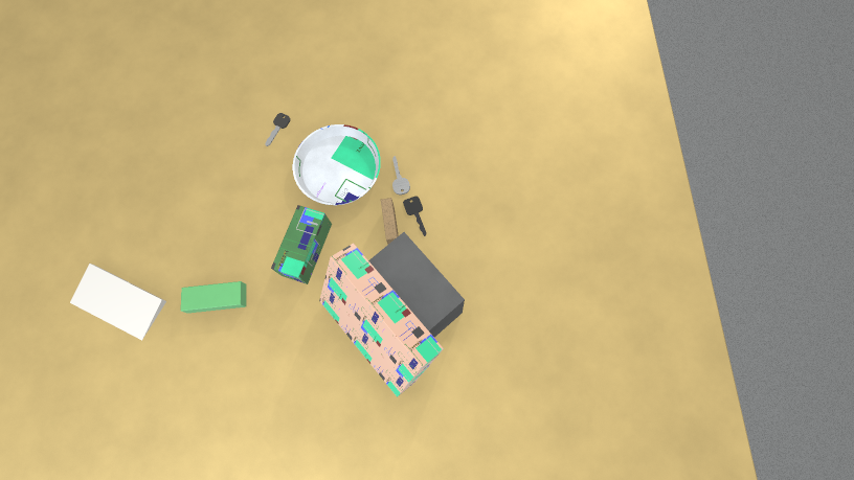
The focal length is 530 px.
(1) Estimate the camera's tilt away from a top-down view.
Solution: 16 deg
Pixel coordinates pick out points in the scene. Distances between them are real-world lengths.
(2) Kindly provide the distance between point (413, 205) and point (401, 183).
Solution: 3.5cm
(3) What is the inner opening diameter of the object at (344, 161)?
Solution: 11.1cm
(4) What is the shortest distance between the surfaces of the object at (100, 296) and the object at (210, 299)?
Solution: 2.7cm
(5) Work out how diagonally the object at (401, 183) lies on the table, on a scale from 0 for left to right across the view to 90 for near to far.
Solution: 77 deg
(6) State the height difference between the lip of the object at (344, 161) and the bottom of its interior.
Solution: 1.6cm
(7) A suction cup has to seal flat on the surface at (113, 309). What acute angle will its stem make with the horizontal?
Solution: 78 deg
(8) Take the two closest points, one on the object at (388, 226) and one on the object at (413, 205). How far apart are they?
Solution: 1.3cm
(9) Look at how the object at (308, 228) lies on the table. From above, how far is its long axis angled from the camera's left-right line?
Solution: 72 deg
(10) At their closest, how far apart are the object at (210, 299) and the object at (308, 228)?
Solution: 4.5cm
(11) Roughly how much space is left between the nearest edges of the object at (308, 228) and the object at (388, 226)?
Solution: 6.9cm
